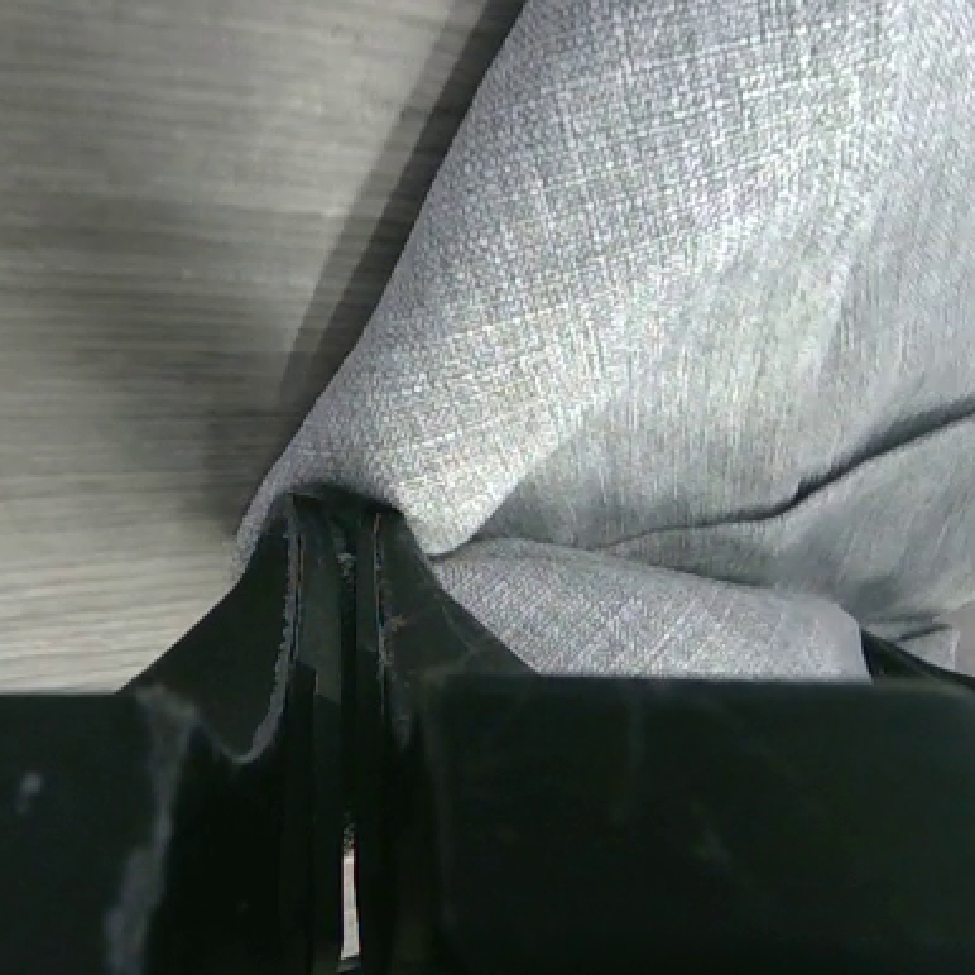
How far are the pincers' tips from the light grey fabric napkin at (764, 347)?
About 75 mm
